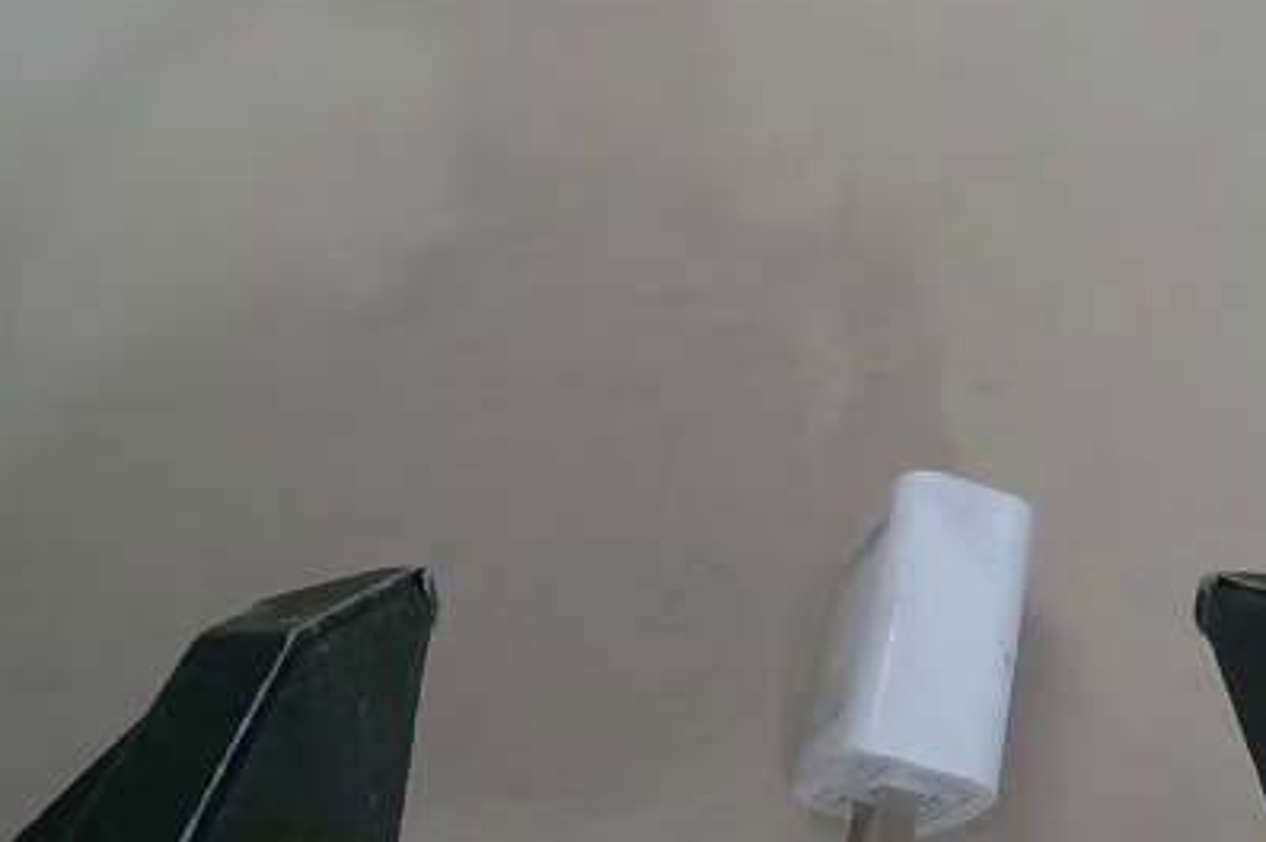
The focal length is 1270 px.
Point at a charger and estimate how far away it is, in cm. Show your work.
Position in the image: (916, 652)
Edges: (820, 671), (1010, 715)
Size in pixels = √((1010 - 820)² + (715 - 671)²) = 195 px
True size ≈ 2.7 cm
Distance = focal length · true size / size in pixels = 1270 · 2.7 / 195 = 17.6 cm
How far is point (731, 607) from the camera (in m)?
0.187
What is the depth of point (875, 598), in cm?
17.0
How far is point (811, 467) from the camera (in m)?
0.205
